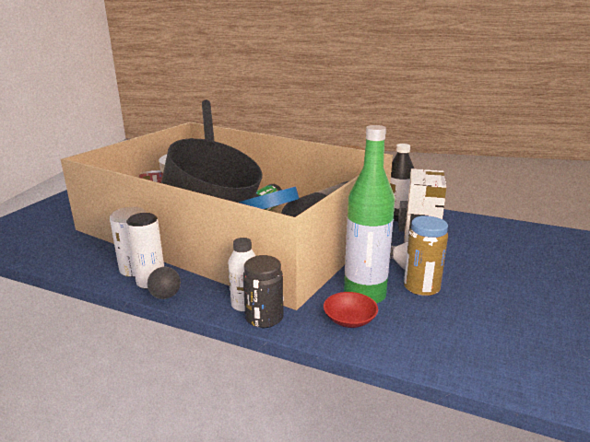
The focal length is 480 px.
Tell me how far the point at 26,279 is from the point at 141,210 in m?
0.278

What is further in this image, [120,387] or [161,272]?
[120,387]

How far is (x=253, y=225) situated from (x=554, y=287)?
0.560 meters

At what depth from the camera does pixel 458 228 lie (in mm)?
1101

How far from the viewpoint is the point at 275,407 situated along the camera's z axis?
164.4 cm

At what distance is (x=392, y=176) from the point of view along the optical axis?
1.103 metres

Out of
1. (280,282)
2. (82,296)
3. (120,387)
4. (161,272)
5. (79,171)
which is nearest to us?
(280,282)

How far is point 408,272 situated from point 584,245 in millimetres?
454

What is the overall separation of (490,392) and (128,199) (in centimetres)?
72.6

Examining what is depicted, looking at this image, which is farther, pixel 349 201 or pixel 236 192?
pixel 236 192

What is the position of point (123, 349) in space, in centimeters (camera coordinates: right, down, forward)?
(-69.0, 51.6, 192.0)

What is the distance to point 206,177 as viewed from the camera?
1.115m

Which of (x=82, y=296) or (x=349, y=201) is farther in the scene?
(x=82, y=296)

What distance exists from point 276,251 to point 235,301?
112 mm

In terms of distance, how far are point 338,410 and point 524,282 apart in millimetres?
952

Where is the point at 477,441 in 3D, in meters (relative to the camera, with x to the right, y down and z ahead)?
(0.576, 0.698, 1.514)

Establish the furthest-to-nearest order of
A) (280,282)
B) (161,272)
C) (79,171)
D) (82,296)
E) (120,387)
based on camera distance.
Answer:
(120,387) > (79,171) > (82,296) > (161,272) > (280,282)

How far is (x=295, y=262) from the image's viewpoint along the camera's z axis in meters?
0.777

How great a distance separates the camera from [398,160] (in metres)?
1.090

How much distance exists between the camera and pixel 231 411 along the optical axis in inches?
64.17

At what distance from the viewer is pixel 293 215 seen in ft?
2.896

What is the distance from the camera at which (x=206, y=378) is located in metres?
1.769

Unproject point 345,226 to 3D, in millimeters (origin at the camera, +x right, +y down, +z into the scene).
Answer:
(96, 10, 913)
